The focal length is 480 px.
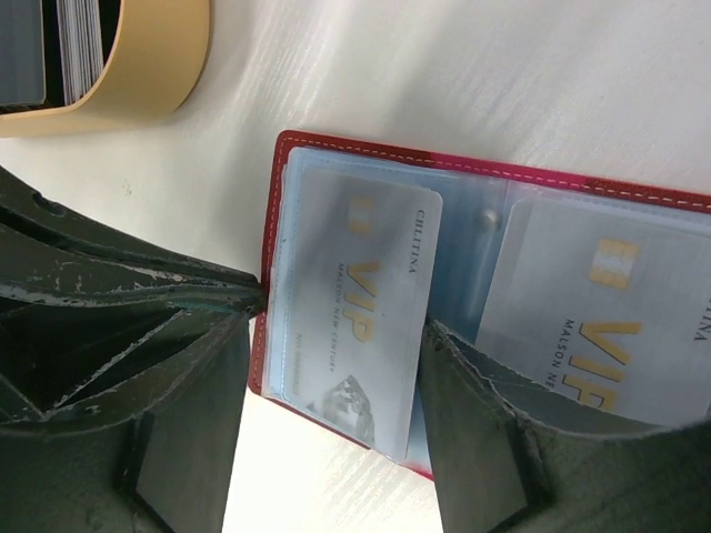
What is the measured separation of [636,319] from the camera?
11.9cm

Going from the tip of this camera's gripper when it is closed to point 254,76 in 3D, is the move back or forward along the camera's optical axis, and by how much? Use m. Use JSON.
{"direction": "forward", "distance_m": 0.027}

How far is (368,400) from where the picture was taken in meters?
0.154

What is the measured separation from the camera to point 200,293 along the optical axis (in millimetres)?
150

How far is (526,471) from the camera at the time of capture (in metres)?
0.065

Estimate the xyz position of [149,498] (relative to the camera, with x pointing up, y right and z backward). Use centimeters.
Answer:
(-3.4, -3.1, -6.9)

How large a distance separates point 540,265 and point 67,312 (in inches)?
4.96

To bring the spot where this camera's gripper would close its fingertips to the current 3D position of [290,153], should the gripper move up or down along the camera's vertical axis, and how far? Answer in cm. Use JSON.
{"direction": "up", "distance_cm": 5.7}

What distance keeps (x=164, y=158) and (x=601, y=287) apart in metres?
0.174

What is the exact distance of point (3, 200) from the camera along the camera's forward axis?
110 mm

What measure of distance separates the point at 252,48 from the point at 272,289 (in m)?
0.089

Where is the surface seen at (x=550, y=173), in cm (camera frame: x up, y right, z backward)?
(2.5, 5.2, -13.1)

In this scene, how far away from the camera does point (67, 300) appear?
0.108 m

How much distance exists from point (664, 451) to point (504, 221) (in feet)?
0.315

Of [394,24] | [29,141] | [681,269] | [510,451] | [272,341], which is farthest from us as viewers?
[29,141]

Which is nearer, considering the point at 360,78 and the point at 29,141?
the point at 360,78

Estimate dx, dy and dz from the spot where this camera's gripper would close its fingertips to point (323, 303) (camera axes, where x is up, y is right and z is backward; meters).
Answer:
(0.005, -0.003, -0.009)

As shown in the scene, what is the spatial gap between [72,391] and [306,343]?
0.236 ft

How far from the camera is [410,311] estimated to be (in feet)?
0.462

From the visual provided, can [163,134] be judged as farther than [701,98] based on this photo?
Yes

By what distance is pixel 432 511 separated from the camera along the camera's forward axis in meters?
0.162

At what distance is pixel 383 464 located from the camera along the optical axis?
16.9cm

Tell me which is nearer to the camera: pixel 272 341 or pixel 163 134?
pixel 272 341

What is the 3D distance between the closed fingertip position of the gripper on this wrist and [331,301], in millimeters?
10

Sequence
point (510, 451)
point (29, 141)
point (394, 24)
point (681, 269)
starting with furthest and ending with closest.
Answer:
point (29, 141) > point (394, 24) > point (681, 269) > point (510, 451)

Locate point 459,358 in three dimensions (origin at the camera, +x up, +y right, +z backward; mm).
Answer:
(-20, 22, -105)

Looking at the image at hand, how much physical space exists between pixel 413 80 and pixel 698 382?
0.110 m
